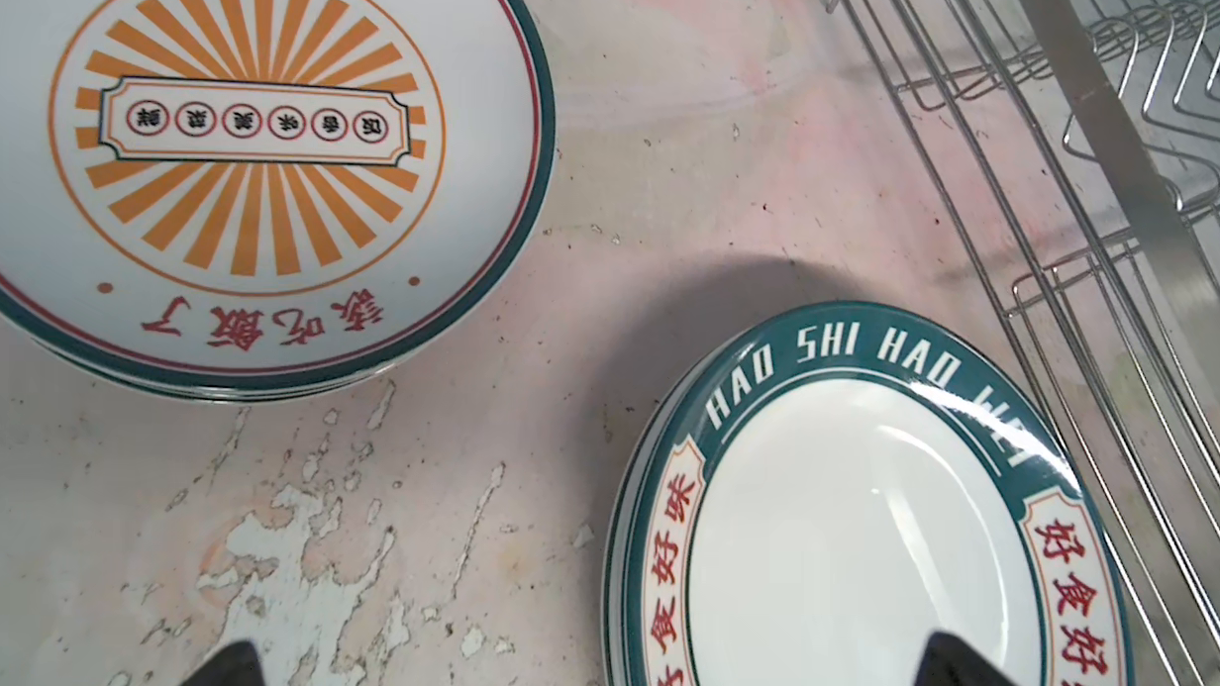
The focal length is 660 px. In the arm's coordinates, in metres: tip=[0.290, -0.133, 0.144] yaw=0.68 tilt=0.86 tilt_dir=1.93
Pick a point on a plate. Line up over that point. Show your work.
Plate: at (218, 92)
Going straight down, the gripper lands at: (430, 595)
Offset right in the picture ≈ -0.080 m
Offset up in the picture ≈ 0.140 m
Picture right, in the arm's axes = (cos(yaw), sin(yaw)) = (cos(0.68), sin(0.68)) = (0.778, 0.629)
Picture up, in the arm's axes = (-sin(yaw), cos(yaw)) = (-0.629, 0.778)
Move = offset right × picture right + offset up × picture up = -0.080 × (0.778, 0.629) + 0.140 × (-0.629, 0.778) = (-0.150, 0.059) m
New position = tip + move = (0.290, -0.133) + (-0.150, 0.059) = (0.140, -0.074) m
Distance to move = √((-0.150)² + 0.059²) = 0.161 m
Lined up already (within 0.02 m)? 0.161 ≥ 0.02, so no
